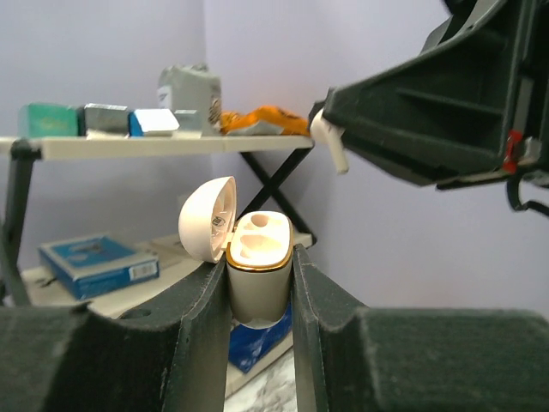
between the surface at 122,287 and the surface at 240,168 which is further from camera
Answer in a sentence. The surface at 240,168 is deeper.
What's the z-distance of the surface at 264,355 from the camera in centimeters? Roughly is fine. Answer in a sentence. It's 63 cm away.
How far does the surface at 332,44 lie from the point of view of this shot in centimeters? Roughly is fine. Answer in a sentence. The surface at 332,44 sits about 70 cm away.
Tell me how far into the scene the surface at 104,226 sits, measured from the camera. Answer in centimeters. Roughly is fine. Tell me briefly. Looks like 69 cm.
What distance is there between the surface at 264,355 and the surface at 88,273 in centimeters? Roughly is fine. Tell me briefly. Just about 35 cm.
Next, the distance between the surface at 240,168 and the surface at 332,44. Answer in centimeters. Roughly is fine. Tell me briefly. approx 36 cm
